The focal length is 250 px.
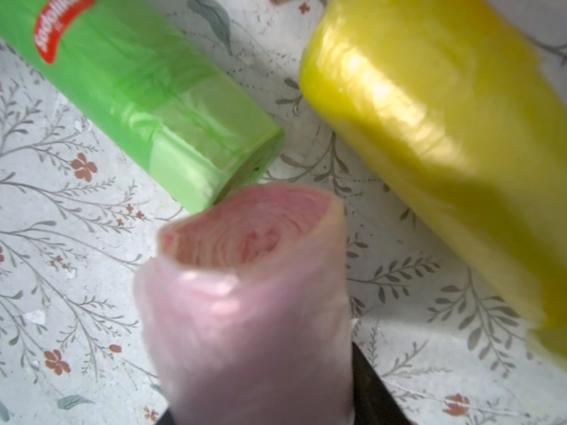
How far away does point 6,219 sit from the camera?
0.496 ft

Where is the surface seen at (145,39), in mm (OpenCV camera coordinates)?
(-44, -51, 82)

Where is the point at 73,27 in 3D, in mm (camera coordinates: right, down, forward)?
(-66, -54, 80)

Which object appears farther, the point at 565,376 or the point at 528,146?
the point at 565,376

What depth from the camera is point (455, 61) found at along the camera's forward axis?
0.06 m

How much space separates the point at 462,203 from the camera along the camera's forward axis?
6.7cm

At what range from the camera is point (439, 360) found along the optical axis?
0.12 metres

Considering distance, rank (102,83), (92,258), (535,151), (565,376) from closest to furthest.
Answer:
1. (535,151)
2. (102,83)
3. (565,376)
4. (92,258)

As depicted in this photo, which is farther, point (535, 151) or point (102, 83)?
point (102, 83)

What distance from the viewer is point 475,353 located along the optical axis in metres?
0.12

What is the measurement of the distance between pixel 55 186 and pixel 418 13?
0.18 meters

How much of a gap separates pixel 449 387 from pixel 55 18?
207 mm

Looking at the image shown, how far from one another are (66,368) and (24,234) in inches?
3.30

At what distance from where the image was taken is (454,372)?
0.389 ft

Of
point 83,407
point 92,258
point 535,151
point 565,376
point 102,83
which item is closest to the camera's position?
point 535,151

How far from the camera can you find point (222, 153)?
0.07 meters

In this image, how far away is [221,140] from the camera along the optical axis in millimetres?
76

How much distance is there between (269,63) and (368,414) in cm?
11.9

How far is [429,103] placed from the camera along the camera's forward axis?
0.06 metres

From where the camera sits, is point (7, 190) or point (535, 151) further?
point (7, 190)

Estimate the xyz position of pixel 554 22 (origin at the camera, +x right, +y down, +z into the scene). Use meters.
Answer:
(0.096, -0.062, 0.088)

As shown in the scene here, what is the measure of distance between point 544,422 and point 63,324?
0.851 ft
